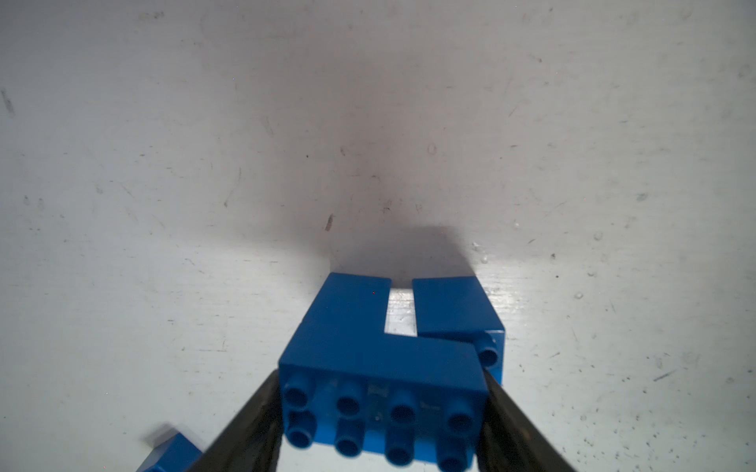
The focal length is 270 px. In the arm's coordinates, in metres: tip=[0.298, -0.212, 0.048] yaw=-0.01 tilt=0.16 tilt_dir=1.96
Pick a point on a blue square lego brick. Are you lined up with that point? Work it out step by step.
Blue square lego brick: pixel (455, 313)
Spot straight below the gripper: (376, 380)
Offset right in the image ≈ 0.030 m
Offset up in the image ≈ 0.015 m
Image right, in the arm's axes = (cos(yaw), sin(yaw)) = (cos(-0.01), sin(-0.01)) = (1.000, -0.010)
Image up, in the arm's axes = (-sin(yaw), cos(yaw)) = (0.010, 1.000)
Move = offset right × image right + offset up × image up = 0.030 × (1.000, -0.010) + 0.015 × (0.010, 1.000) = (0.030, 0.015) m
Goal = tip + move = (0.298, -0.212) + (0.030, 0.015) = (0.328, -0.197) m
Distance to move = √(0.030² + 0.015²) = 0.034 m
Lined up (within 0.02 m)? 0.034 ≥ 0.02, so no
